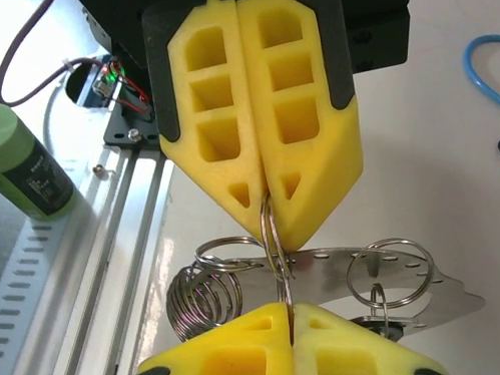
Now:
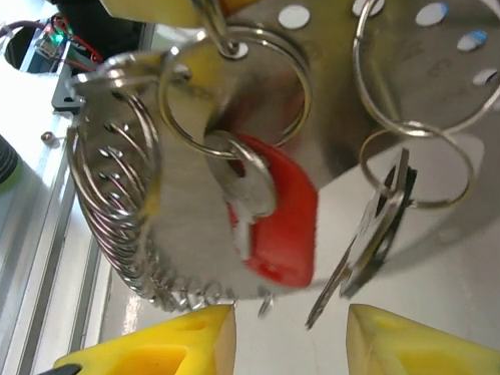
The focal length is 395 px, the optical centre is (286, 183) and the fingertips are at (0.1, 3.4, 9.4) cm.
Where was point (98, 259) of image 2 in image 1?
[135, 285]
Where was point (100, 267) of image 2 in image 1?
[137, 293]
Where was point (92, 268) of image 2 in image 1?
[129, 292]
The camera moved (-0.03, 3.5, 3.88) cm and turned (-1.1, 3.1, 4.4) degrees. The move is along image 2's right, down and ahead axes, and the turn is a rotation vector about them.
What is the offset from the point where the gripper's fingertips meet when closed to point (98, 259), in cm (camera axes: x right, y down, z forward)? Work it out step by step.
Same point in image 1: (135, 285)
Lens distortion: small
Corrected for the turn = (135, 285) rotated by (1.1, -3.1, -4.4) degrees = (119, 291)
Disparity in y = 291 - 259 = 32 px
Pixels from centre = 291 - 183 = 108 px
Depth = (focal length * move down - pixels from centre * move ahead) / disparity = (395 * 3.5 - 108 * 3.88) / 32 = (1382.5 - 419.04) / 32 = 963.46 / 32 = 30.1 cm
Right of the camera = (x - centre x) * depth / focal length = (98 - 286) * 30.1 / 395 = -14.3 cm
Down from the camera = (y - centre y) * depth / focal length = (259 - 183) * 30.1 / 395 = 5.8 cm
From the fingertips = (right, down, depth) - fingertips = (-14.3, 5.8, 30.1) - (0.1, 3.4, 9.4) = (-14.4, 2.4, 20.7) cm
If I closed now, would that point be between the fingertips? no
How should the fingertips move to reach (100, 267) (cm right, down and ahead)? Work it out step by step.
Same point in image 1: (137, 293)
Lens distortion: small
Corrected for the turn = (137, 293) rotated by (1.1, -3.1, -4.4) degrees = (122, 299)
Disparity in y = 299 - 267 = 32 px
Pixels from centre = 299 - 183 = 116 px
Depth = (focal length * move down - pixels from centre * move ahead) / disparity = (395 * 3.5 - 116 * 3.88) / 32 = (1382.5 - 450.08) / 32 = 932.42 / 32 = 29.1 cm
Right of the camera = (x - centre x) * depth / focal length = (100 - 286) * 29.1 / 395 = -13.7 cm
Down from the camera = (y - centre y) * depth / focal length = (267 - 183) * 29.1 / 395 = 6.2 cm
From the fingertips = (right, down, depth) - fingertips = (-13.7, 6.2, 29.1) - (0.1, 3.4, 9.4) = (-13.8, 2.8, 19.7) cm
If I closed now, would that point be between the fingertips? no
